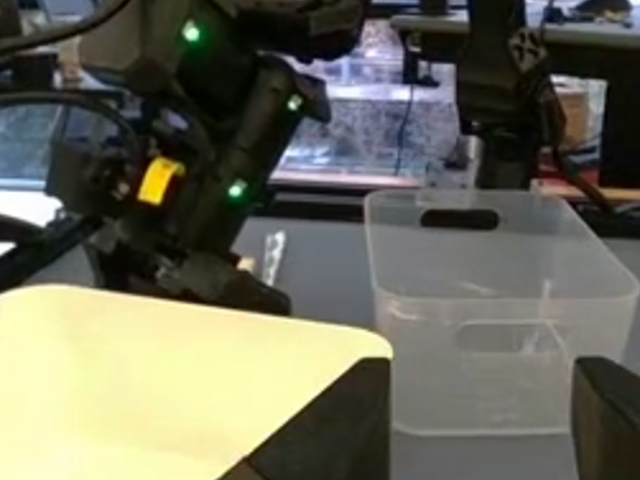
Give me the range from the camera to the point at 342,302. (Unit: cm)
59.7

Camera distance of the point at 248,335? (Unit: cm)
38.1

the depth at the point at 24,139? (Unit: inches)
147.1

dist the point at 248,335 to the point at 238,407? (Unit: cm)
3.9

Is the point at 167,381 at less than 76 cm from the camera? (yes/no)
yes

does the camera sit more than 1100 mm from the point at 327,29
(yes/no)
no

